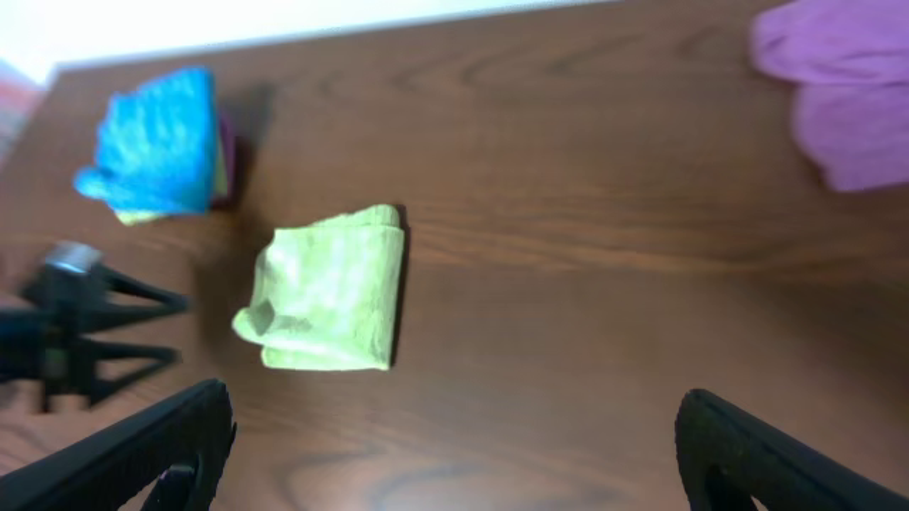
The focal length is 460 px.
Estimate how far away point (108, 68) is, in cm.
80.1
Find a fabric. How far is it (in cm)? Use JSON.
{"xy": [317, 317], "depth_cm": 45.4}
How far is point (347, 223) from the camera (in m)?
0.488
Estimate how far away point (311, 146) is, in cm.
58.3
